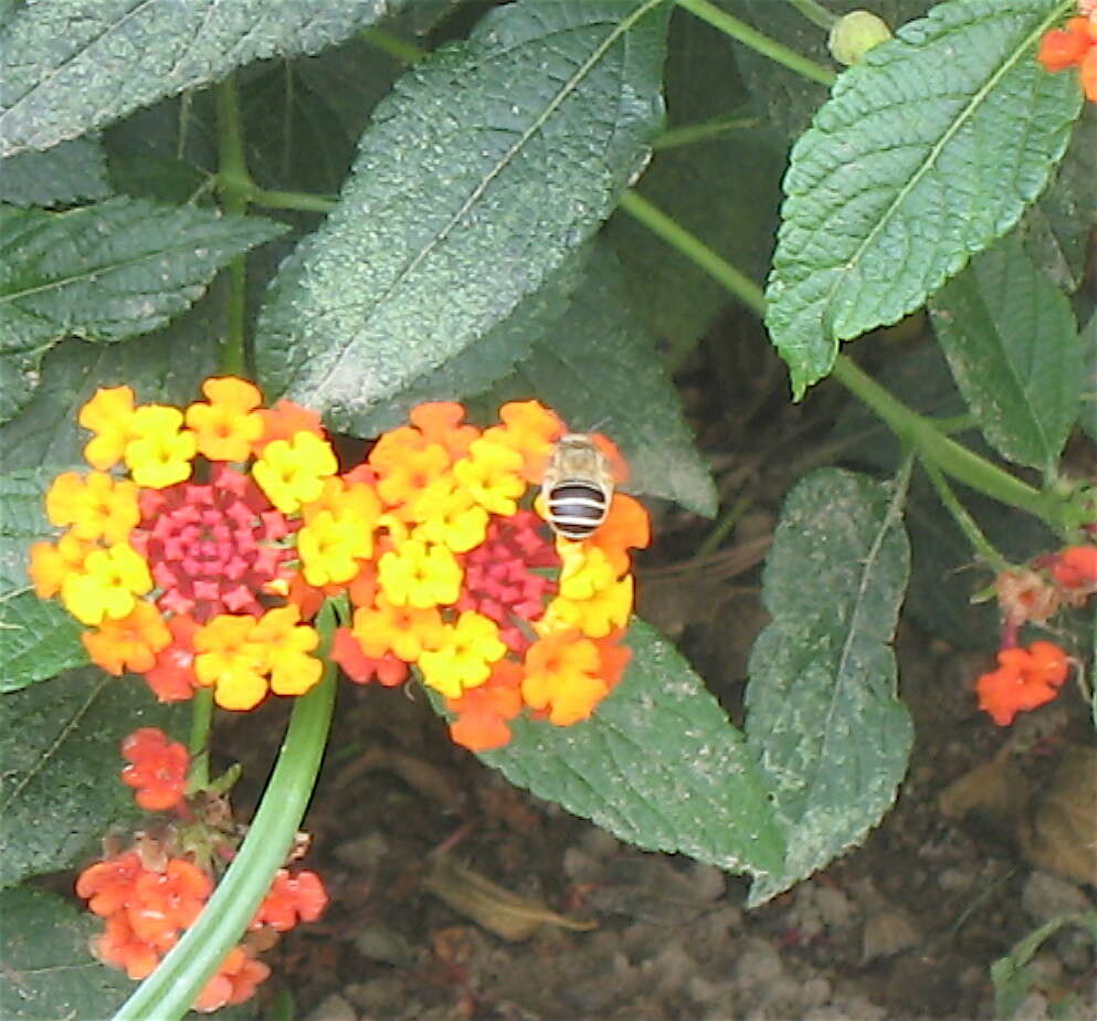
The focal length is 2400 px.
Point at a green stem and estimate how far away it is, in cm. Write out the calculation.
Pixel: (866, 387)
Edges: (624, 198), (1068, 533)
Size in pixels = √((1068 − 624)² + (533 − 198)²) = 556 px
Physical size ≈ 7.0 cm
Depth = focal length × physical size ÷ size in pixels = 2400 × 7.0 ÷ 556 = 30.2 cm
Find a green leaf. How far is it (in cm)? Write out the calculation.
Pixel: (830, 671)
Edges: (810, 873), (843, 472)
Size in pixels = √((843 − 810)² + (873 − 472)²) = 402 px
Physical size ≈ 4.9 cm
Depth = focal length × physical size ÷ size in pixels = 2400 × 4.9 ÷ 402 = 29.3 cm
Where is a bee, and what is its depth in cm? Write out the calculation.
Pixel: (577, 486)
Edges: (576, 538), (578, 433)
Size in pixels = √((578 − 576)² + (538 − 433)²) = 105 px
Physical size ≈ 1.0 cm
Depth = focal length × physical size ÷ size in pixels = 2400 × 1.0 ÷ 105 = 22.9 cm
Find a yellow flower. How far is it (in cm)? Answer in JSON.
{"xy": [231, 661], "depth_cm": 23.6}
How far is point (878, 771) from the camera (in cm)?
28.7
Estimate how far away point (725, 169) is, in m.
0.338
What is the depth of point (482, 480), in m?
0.239
